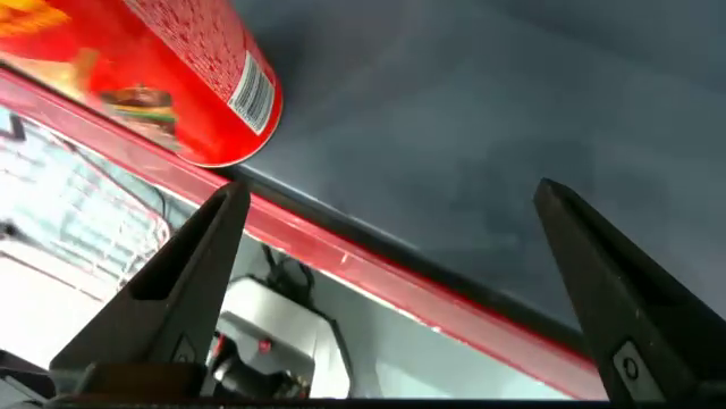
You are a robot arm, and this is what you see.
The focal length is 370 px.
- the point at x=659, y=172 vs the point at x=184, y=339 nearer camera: point at x=184, y=339
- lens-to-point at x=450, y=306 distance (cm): 17
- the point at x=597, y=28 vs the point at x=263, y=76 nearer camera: point at x=263, y=76
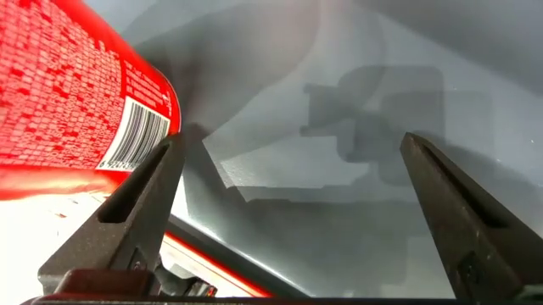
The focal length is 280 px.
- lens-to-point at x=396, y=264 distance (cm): 13
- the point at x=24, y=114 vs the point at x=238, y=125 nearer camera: point at x=24, y=114
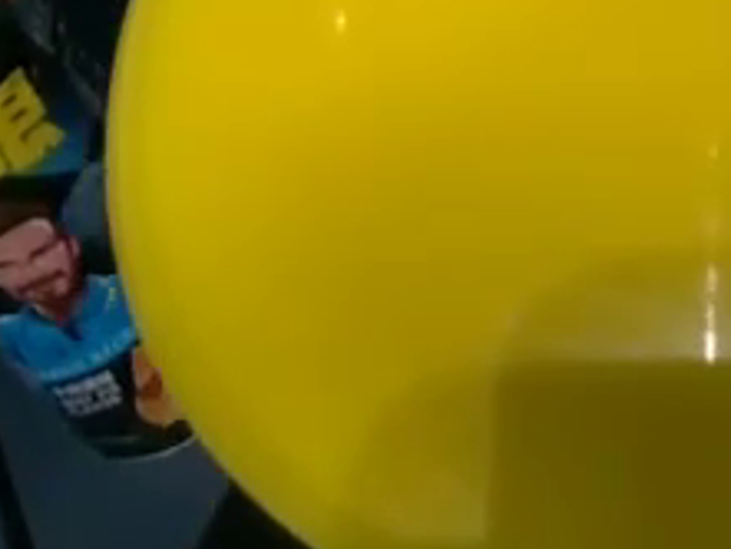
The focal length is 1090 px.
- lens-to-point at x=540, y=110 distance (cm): 7
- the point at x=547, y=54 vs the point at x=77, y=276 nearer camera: point at x=547, y=54
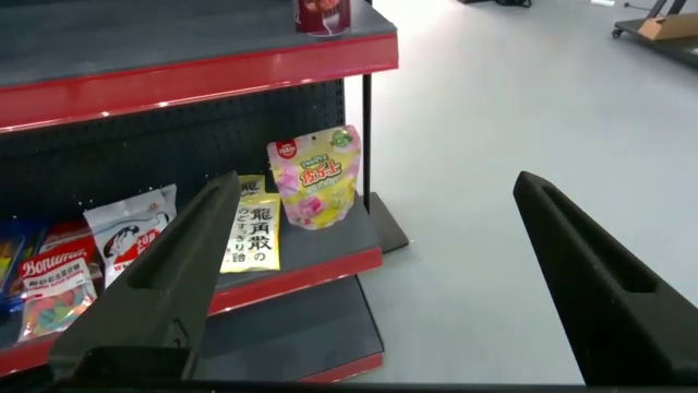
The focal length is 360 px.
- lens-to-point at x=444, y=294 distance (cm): 123
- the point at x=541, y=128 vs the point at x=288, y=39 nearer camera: point at x=288, y=39
